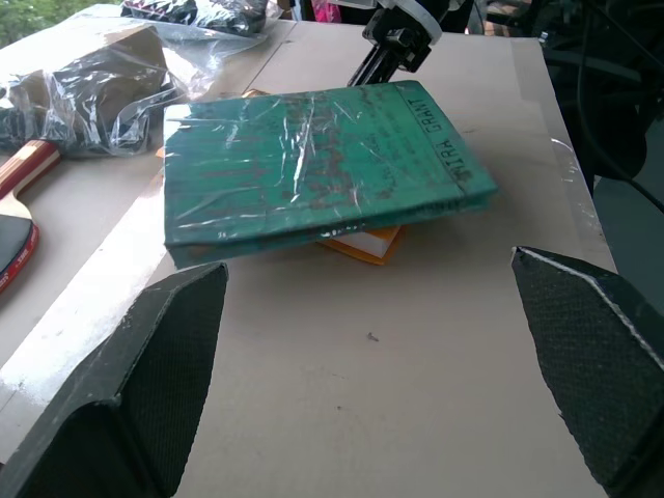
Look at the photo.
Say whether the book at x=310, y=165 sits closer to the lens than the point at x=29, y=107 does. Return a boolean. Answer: True
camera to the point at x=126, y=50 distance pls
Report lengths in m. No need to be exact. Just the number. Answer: 0.46
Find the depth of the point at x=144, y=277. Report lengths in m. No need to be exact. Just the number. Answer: 0.31
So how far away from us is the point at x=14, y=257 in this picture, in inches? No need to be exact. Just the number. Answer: 12
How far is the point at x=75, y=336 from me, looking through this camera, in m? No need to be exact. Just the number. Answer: 0.27
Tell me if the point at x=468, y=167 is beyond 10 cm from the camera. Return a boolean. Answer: True
